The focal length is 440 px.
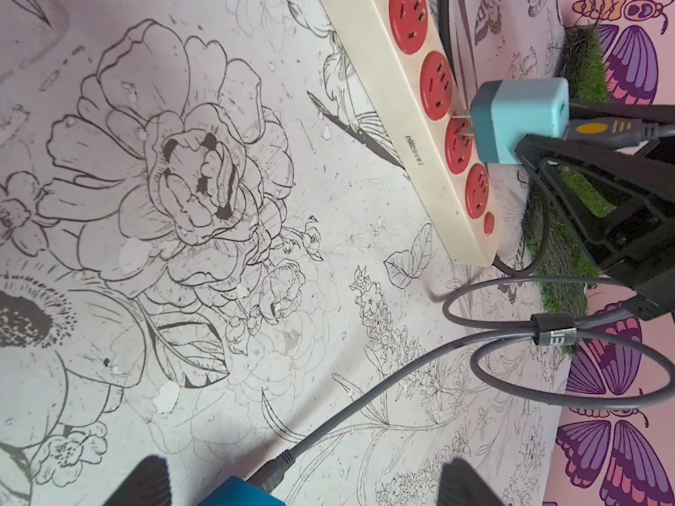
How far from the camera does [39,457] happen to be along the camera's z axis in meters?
0.143

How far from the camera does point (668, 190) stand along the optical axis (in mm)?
214

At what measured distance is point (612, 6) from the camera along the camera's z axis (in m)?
0.556

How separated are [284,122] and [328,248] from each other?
0.231ft

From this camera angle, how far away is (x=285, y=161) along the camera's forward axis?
0.704 ft

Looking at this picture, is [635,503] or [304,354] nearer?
[304,354]

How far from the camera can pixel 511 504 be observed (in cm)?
57.7

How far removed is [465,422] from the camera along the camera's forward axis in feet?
1.408

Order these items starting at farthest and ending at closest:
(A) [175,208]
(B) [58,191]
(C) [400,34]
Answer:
(C) [400,34]
(A) [175,208]
(B) [58,191]

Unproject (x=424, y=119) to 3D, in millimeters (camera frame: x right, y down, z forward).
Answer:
(49, -73, 258)

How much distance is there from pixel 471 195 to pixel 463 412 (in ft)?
0.680

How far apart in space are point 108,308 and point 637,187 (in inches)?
9.54

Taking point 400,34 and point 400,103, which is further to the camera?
point 400,103

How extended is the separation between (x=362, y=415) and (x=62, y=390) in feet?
0.619

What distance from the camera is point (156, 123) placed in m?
0.161

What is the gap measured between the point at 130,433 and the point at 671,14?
690 millimetres

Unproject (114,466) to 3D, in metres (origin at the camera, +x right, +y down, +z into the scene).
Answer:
(-0.084, 0.075, 0.164)

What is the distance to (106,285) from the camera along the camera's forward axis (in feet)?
0.504

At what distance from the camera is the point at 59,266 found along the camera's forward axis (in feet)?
0.462

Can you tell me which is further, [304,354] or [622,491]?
[622,491]

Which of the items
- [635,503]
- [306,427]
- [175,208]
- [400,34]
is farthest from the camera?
[635,503]

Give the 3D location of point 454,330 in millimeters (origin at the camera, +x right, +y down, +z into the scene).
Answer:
(98, 61, 389)

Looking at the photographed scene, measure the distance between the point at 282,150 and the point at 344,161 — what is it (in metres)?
0.048
